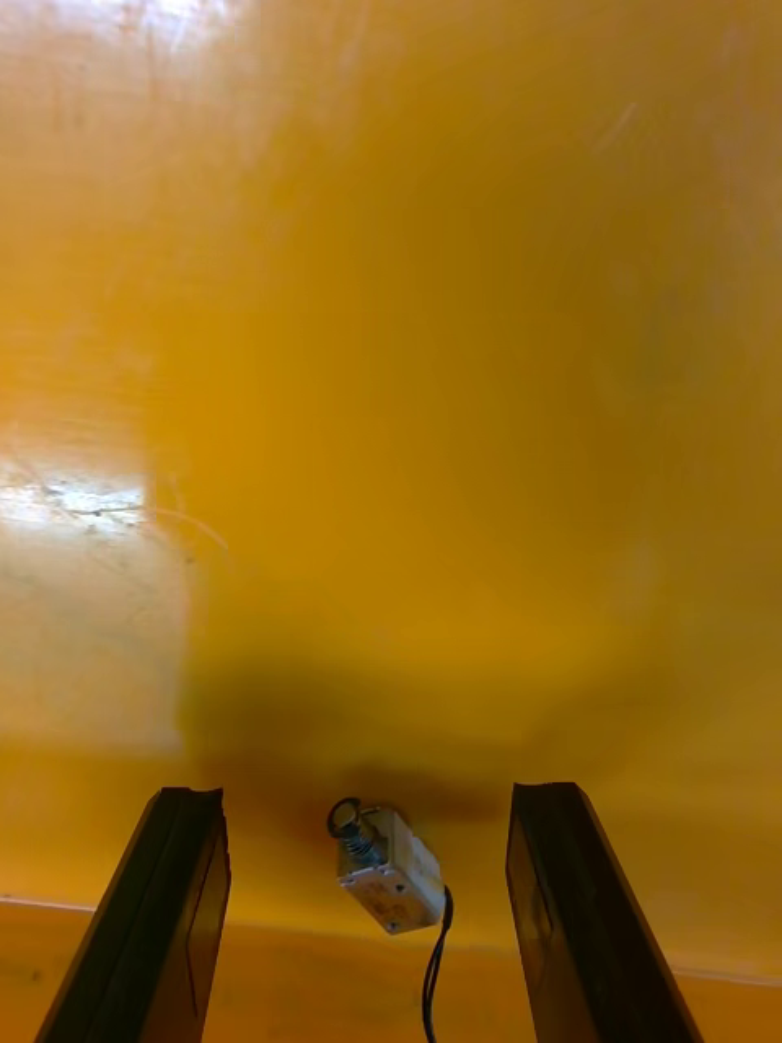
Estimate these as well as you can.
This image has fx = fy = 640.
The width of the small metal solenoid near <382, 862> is 1.4 cm.
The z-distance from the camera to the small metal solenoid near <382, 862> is 10.4 cm.
